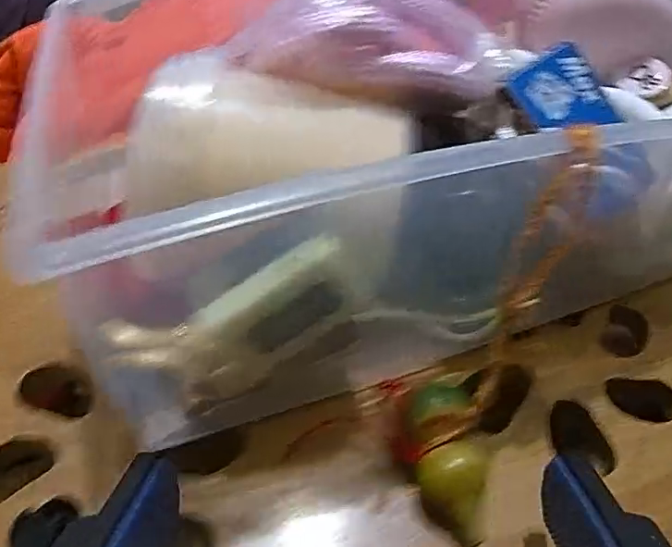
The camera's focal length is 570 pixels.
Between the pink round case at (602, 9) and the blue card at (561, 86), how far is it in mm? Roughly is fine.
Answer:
Best guess: 50 mm.
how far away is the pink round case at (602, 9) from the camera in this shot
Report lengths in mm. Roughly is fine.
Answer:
161 mm or so.
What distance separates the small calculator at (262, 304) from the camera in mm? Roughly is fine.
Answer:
112 mm or so.
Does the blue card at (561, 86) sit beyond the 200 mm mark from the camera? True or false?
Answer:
False.
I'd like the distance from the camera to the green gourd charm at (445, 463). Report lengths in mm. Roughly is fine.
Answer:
Estimated at 122 mm.
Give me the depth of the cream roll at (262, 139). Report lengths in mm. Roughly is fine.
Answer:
Roughly 130 mm.
